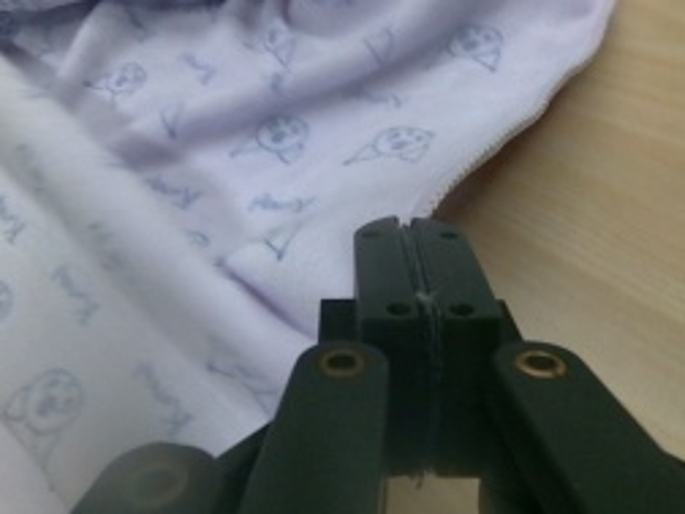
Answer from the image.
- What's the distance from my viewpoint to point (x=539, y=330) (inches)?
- ~6.5 inches
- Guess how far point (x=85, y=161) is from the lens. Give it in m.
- ~0.210 metres
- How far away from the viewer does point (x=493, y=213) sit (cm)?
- ~18.7 centimetres
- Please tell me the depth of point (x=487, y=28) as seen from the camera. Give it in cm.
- ~21.0 centimetres
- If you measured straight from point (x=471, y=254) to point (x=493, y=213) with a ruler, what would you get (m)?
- ~0.093 metres
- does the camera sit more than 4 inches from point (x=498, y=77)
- Yes
